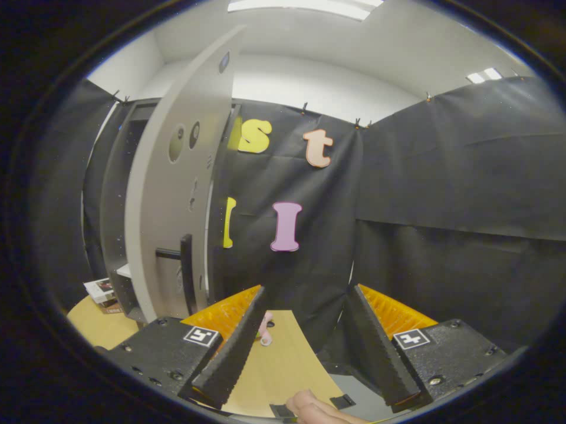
the surface at [338, 214] z distance from camera = 102 centimetres.
depth order the surface at [254, 209] vs the surface at [456, 226] - farther = The surface at [254, 209].
the surface at [434, 158] compared to the surface at [256, 196], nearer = The surface at [434, 158].
foreground pick, the surface at [286, 302] vs the surface at [410, 262] = The surface at [410, 262].
